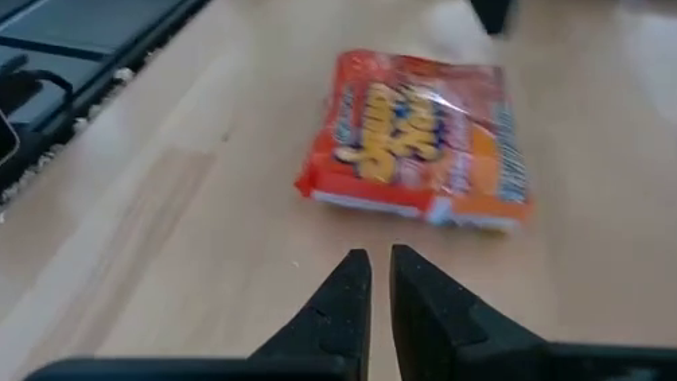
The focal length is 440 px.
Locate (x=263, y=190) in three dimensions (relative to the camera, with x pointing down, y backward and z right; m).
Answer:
(0.000, -0.246, -0.042)

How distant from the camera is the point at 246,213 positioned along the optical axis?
233mm

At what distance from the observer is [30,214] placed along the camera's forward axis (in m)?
0.224

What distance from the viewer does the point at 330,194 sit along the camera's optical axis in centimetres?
22.0

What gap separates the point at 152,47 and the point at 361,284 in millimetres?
331

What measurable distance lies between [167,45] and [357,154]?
21.9 centimetres

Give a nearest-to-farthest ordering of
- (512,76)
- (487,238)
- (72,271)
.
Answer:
1. (72,271)
2. (487,238)
3. (512,76)

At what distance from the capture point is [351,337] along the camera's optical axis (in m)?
0.064

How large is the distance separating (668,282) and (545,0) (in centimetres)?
33.6

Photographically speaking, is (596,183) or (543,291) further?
(596,183)

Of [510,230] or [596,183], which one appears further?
[596,183]

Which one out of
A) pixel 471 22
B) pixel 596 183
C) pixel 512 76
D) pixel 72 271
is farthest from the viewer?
pixel 471 22

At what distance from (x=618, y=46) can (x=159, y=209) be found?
40.0 cm

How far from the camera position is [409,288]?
0.081 meters

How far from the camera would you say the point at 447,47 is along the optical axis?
370 mm

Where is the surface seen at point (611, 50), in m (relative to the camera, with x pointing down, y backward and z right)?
(-0.120, -0.383, 0.235)

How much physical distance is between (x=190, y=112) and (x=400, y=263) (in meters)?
0.237

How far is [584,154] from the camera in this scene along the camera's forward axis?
0.283 meters

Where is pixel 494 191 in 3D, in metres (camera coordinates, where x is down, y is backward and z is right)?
(0.001, -0.212, 0.075)

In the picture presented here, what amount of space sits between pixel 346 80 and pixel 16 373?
0.214 metres

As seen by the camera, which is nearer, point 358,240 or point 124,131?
point 358,240

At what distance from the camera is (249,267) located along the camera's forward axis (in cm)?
21.0

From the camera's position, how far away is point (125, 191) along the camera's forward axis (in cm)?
23.9
